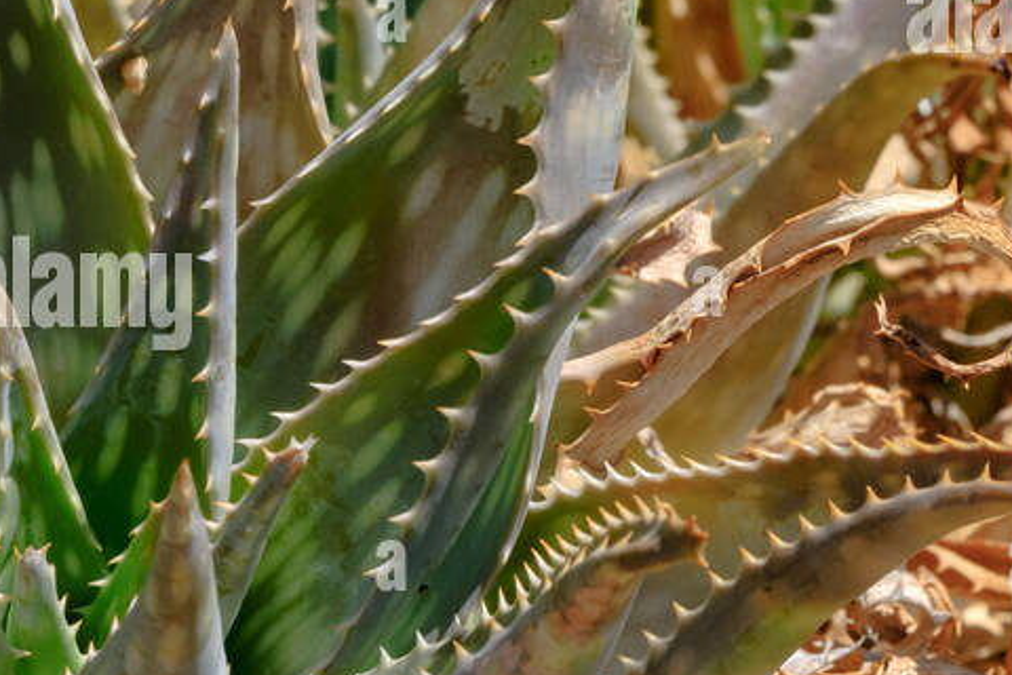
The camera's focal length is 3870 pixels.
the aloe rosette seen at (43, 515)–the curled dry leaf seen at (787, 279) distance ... 7 in
